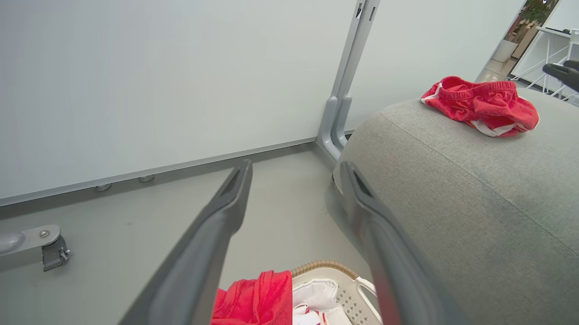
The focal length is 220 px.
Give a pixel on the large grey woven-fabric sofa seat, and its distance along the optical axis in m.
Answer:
(452,202), 0.352 m

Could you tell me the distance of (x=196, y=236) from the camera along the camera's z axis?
0.071 m

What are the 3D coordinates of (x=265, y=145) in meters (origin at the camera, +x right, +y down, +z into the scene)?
(-0.080, -0.087, 0.720)

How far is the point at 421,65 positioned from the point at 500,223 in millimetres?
751

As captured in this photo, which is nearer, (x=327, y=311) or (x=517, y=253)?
(x=517, y=253)

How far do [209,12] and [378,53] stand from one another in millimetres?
536

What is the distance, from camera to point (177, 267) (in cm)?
6.1

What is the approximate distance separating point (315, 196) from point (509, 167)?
18.60 inches

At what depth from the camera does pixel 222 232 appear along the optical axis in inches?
3.04

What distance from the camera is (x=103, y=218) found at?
0.537 m

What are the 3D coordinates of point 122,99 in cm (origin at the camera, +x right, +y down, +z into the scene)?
(-34.7, -15.0, 44.3)

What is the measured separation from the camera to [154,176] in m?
0.661

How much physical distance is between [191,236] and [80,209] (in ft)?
2.291

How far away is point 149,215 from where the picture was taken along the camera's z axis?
564 millimetres

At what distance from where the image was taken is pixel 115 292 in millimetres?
426

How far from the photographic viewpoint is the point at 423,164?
0.389 m

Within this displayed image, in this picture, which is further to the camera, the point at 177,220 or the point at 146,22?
the point at 177,220
